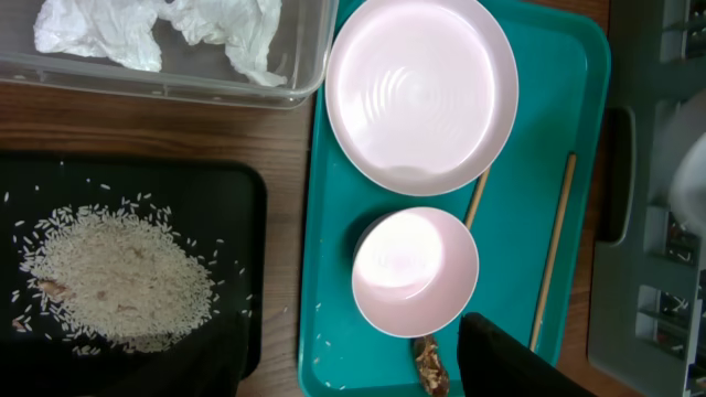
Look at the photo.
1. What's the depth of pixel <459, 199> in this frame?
0.368 m
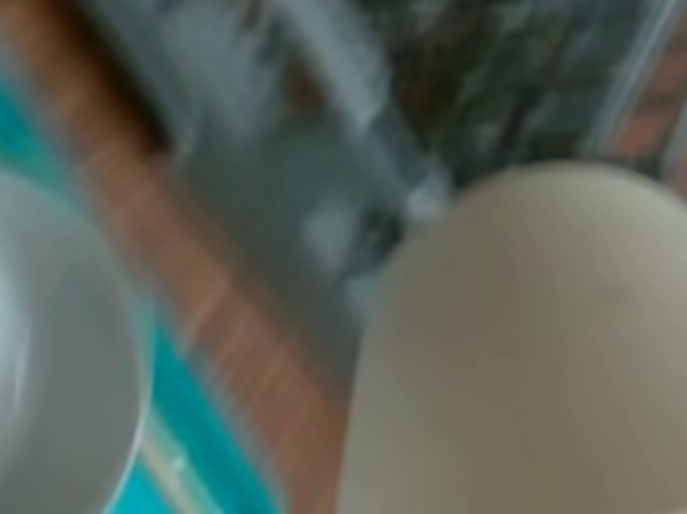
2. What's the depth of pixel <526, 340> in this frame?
0.087 m
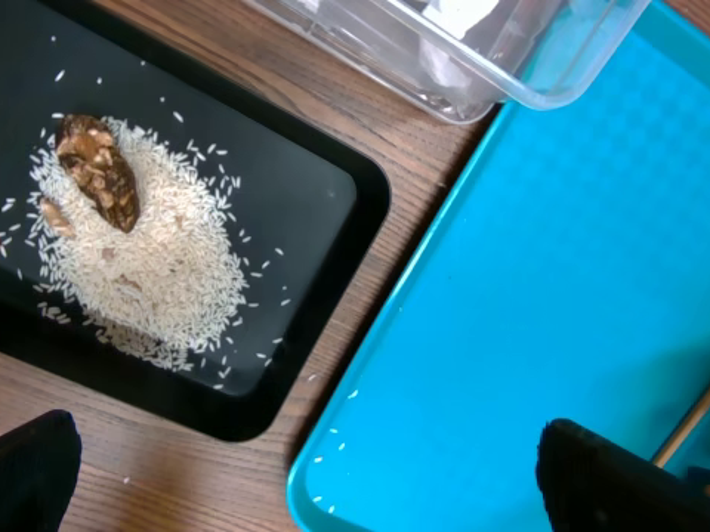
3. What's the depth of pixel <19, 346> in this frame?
0.268 m
